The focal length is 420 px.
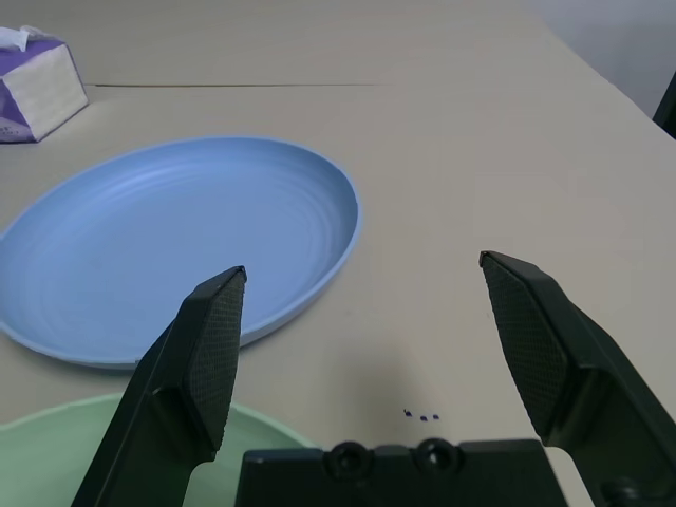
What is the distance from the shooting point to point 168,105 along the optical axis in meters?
0.425

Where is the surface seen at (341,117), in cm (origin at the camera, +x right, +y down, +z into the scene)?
(0.7, -12.5, 38.2)

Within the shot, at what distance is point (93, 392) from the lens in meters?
0.171

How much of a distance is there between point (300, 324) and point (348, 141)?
0.645 ft

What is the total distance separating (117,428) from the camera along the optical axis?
0.233 feet

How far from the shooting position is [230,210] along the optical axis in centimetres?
26.4

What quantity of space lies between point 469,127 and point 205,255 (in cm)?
25.0

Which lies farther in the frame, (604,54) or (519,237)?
(604,54)

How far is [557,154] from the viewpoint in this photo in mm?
315

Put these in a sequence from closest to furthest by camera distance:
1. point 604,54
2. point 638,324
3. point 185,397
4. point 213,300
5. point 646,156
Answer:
point 185,397, point 213,300, point 638,324, point 646,156, point 604,54

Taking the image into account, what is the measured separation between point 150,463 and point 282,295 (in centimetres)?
13.7

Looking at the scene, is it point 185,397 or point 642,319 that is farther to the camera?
point 642,319

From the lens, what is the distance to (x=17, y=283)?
0.213 m

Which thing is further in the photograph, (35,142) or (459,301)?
(35,142)

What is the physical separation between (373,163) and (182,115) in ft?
0.691

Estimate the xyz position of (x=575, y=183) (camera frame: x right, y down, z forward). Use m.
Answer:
(0.165, -0.048, 0.283)

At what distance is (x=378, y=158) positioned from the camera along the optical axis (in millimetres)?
318

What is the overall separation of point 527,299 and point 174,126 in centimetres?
36.9

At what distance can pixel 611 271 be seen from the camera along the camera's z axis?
215 mm

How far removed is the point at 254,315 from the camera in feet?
0.663

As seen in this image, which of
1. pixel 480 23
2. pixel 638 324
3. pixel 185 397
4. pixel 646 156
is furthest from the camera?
pixel 480 23

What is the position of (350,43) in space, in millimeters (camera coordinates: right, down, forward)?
(22, -295, 581)

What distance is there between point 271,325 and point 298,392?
0.101 feet
